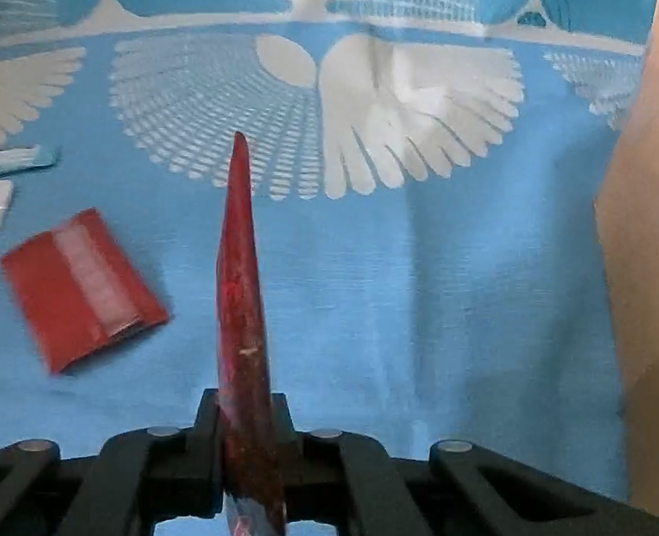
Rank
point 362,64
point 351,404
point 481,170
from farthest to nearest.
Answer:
point 362,64, point 481,170, point 351,404

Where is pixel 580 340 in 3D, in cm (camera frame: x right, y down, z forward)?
(10.6, 3.0, 22.9)

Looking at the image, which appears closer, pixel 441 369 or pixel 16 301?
pixel 441 369

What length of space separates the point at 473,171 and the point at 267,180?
0.107 meters

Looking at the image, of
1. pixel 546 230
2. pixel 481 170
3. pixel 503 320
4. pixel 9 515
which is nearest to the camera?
pixel 9 515

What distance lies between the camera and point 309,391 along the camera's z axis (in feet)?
0.720

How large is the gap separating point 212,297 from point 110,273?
0.165ft

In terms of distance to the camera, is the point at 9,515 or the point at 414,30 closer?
the point at 9,515

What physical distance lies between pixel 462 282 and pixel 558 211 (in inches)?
2.77

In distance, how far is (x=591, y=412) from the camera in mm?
209

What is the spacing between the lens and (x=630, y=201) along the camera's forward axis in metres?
0.233

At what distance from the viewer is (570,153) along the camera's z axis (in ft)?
0.998

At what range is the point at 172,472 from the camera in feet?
0.287

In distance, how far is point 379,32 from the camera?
38.3cm

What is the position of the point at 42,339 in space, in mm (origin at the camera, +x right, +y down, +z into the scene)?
(-124, 32, 232)

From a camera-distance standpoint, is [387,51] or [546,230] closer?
[546,230]

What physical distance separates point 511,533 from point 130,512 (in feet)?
0.156

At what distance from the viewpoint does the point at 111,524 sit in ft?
0.207

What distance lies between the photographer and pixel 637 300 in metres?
0.216

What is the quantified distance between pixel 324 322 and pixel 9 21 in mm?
359

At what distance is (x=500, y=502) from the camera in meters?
0.073

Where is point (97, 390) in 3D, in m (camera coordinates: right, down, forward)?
(-0.093, 0.050, 0.220)

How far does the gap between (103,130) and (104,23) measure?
0.395 feet
